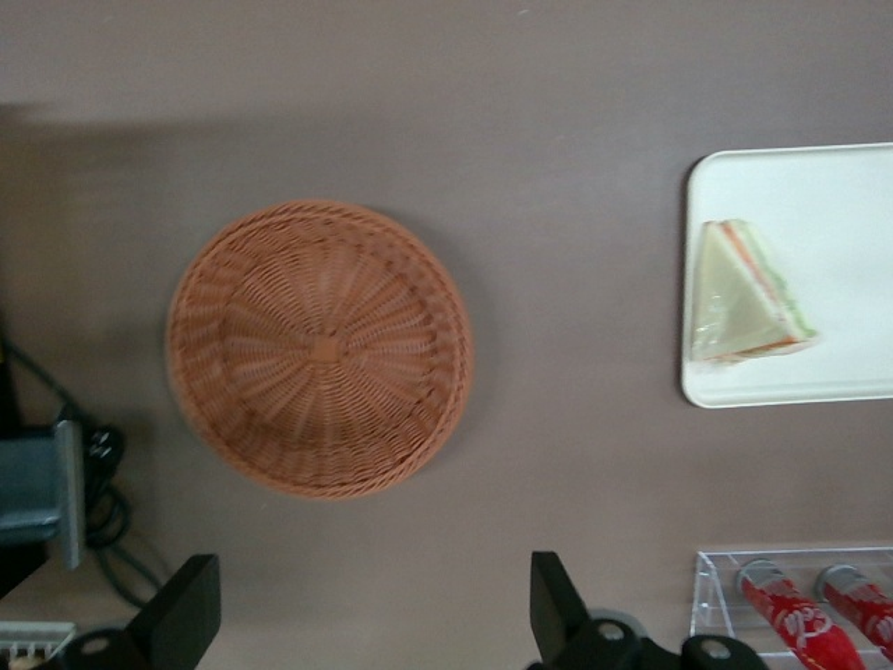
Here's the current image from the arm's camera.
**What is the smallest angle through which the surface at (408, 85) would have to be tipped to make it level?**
0 degrees

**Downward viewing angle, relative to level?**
80 degrees

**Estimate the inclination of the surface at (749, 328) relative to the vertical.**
12 degrees

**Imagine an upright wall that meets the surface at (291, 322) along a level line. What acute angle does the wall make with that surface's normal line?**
4 degrees

